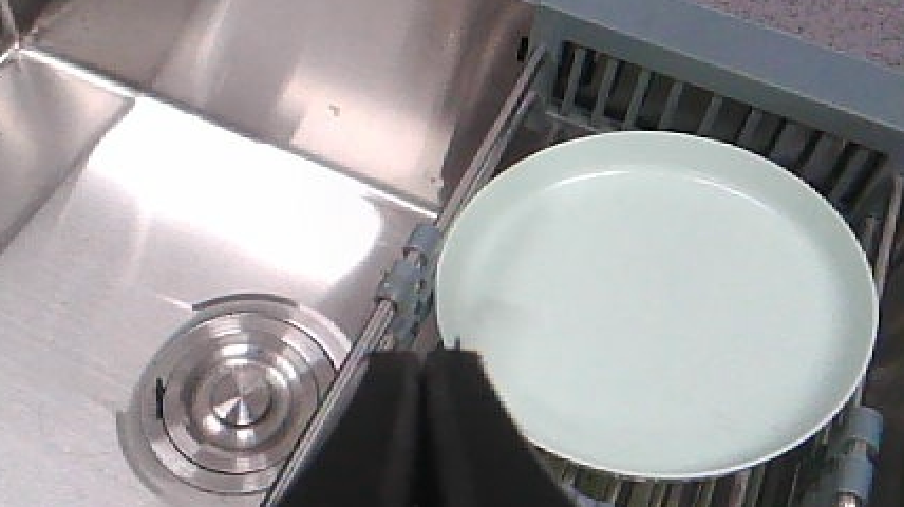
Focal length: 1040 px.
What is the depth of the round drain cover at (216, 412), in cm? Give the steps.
Physical size ≈ 13.1 cm
Endpoints: (163, 498), (288, 299)
Apparent size = √((288 - 163)² + (498 - 299)²) = 235 px
Depth = focal length · physical size / apparent size = 1040 · 13.1 / 235 = 58.0 cm
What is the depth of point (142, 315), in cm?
61.5
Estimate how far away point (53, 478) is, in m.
0.552
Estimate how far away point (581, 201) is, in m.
0.500
